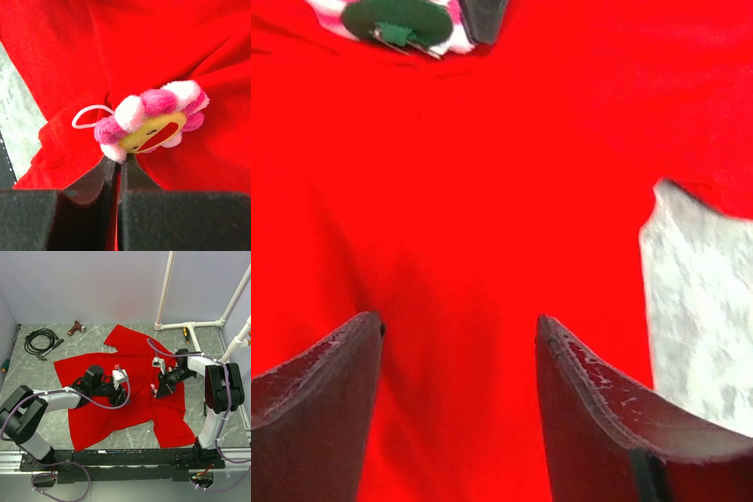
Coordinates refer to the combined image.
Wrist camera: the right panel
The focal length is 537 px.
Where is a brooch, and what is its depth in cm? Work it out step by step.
Pixel: (395, 1)
Edges: (316, 10), (461, 10)
Size in the image = 461 - 316 = 145 px
Physical size ≈ 5.5 cm
Distance from the camera = focal length * physical size / size in the image = 537 * 5.5 / 145 = 20.4 cm
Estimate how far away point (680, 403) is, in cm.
23.6
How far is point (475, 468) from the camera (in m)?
0.206
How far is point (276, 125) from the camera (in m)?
0.221
